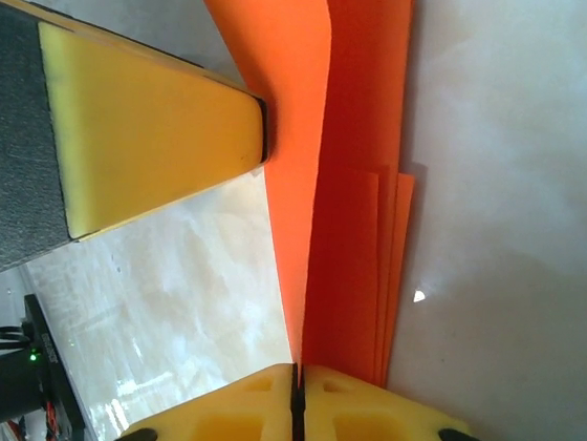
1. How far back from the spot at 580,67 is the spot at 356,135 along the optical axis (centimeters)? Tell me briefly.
2 cm more distance.
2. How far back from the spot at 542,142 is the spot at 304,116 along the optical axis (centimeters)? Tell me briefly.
2 cm more distance.
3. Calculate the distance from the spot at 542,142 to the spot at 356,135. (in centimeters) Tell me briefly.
roughly 3 cm
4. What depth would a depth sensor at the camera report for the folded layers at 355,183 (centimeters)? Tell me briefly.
8 cm or so.
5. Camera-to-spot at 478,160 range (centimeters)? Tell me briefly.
Depth: 6 cm.
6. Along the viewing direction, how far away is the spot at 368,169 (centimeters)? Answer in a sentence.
It's 7 cm away.
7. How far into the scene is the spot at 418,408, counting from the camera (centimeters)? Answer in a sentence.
It's about 7 cm away.
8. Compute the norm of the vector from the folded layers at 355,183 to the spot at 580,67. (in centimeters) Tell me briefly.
About 4 cm, straight-line.
